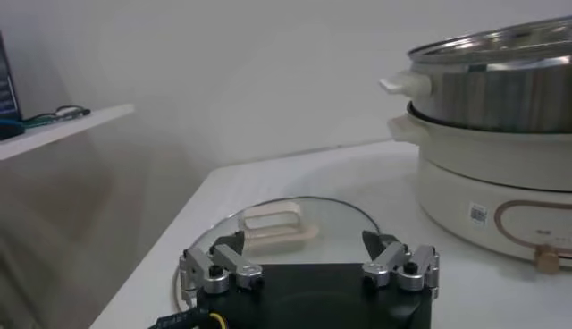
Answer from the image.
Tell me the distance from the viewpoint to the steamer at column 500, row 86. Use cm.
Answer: 25.4
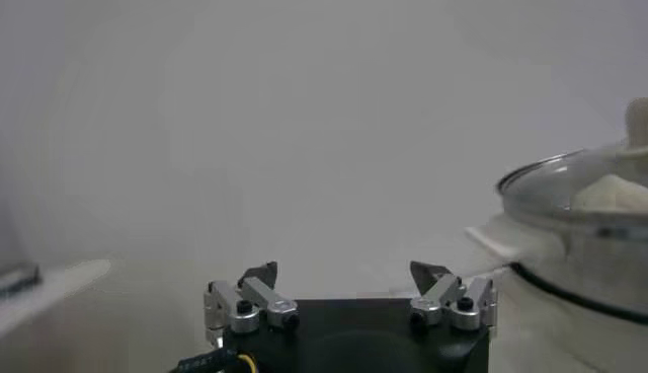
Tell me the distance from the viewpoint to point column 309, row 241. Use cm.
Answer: 62.2
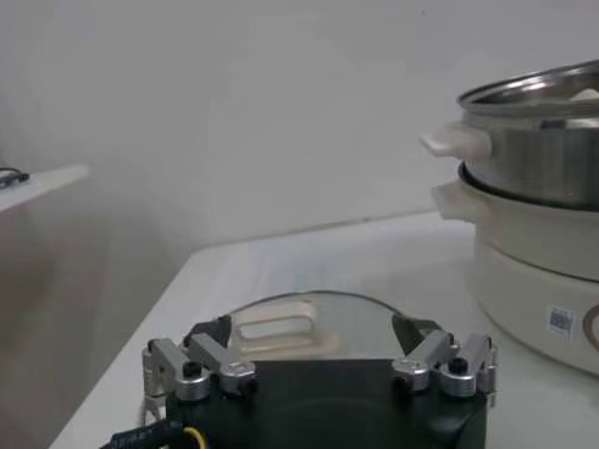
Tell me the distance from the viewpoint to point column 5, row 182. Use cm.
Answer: 56.4
